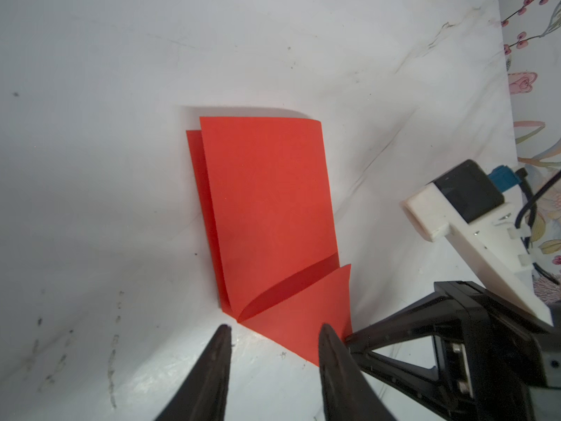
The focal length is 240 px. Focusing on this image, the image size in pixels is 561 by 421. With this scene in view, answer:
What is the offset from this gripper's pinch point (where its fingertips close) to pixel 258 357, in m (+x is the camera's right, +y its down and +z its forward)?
(-0.011, 0.037, 0.055)

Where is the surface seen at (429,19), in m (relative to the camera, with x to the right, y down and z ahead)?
(0.202, -0.242, 0.319)

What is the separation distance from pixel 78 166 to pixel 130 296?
61 mm

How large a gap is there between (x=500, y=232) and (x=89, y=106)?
0.229m

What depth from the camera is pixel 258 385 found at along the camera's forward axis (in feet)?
0.488

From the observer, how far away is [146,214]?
4.66 inches

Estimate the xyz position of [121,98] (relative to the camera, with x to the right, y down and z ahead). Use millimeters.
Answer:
(-80, -52, 114)

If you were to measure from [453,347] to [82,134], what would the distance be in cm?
22.7

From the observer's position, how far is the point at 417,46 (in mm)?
295

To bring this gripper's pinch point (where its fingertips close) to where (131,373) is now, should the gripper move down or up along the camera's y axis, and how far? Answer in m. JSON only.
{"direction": "down", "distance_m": 0.024}

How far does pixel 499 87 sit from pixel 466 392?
1.867 ft

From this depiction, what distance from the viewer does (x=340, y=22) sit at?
213 millimetres

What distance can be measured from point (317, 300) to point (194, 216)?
0.105m

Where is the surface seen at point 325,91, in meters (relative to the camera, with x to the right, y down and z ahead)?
(0.038, -0.093, 0.196)

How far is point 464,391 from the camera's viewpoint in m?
0.142

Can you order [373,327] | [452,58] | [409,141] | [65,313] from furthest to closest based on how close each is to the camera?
[452,58], [409,141], [373,327], [65,313]

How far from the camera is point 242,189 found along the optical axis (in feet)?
0.482

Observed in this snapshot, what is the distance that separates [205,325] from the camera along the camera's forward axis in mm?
133

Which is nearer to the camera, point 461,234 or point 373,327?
point 461,234

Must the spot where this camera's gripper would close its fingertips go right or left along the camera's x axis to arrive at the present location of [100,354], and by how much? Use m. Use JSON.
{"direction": "left", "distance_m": 0.079}

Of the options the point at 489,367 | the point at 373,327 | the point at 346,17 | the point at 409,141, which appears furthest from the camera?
the point at 409,141

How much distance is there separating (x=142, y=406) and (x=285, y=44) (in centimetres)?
22.5

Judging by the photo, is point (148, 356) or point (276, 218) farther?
point (276, 218)

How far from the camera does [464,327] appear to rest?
0.455 ft

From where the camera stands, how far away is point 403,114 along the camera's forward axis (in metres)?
0.264

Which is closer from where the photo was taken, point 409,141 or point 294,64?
point 294,64

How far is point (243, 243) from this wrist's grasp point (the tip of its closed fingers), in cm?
6.2
